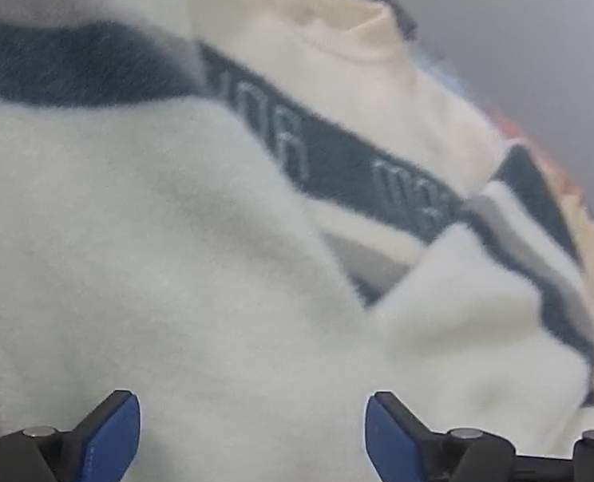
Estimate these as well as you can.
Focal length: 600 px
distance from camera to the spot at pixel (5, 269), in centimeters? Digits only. 15.6
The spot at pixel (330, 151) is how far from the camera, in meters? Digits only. 0.373
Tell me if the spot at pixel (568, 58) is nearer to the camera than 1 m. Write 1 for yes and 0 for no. 0
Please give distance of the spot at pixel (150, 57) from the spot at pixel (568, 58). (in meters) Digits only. 1.692
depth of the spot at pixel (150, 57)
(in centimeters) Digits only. 21.9
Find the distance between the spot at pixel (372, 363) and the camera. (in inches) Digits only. 9.0
